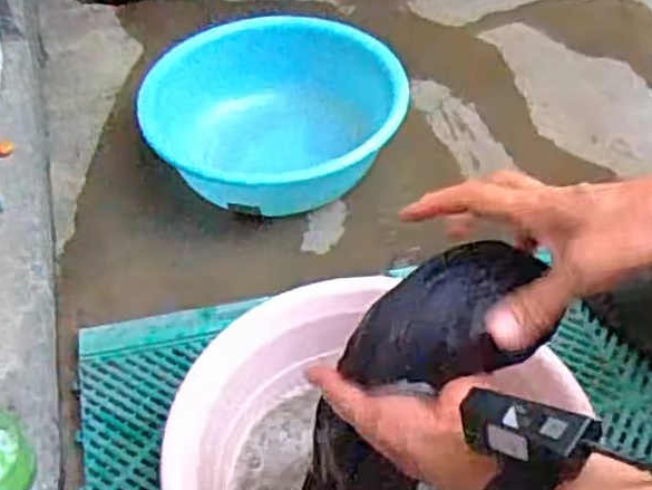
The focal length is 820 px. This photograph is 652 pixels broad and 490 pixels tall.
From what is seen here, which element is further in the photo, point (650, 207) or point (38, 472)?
point (38, 472)

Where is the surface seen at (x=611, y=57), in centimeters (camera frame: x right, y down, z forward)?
(47.0, -30.9, 139.7)

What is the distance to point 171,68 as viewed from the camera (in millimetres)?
1231

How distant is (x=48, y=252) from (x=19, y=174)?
0.142 m

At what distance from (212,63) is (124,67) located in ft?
1.113

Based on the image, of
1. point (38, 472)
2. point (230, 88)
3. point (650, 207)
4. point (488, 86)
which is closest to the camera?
point (650, 207)

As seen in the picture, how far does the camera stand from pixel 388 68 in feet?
4.048

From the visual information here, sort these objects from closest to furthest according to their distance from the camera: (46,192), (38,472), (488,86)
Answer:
(38,472) → (46,192) → (488,86)

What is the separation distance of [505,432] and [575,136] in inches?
35.49

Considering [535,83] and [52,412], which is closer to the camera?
[52,412]

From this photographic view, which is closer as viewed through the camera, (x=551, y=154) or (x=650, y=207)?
(x=650, y=207)

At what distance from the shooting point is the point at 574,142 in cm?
125.7

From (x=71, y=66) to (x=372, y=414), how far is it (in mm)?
1097

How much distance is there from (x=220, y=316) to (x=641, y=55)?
0.856 meters

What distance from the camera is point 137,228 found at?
47.24 inches

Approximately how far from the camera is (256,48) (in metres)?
1.251

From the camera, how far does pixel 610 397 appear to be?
3.085ft

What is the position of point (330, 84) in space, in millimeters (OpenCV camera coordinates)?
(6, -240, 1238)

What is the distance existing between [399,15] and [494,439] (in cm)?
117.2

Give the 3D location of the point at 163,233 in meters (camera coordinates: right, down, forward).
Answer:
(-0.241, -0.017, 1.208)

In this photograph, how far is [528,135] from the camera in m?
1.362

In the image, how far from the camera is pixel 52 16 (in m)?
1.475

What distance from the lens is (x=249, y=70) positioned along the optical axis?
1242 mm
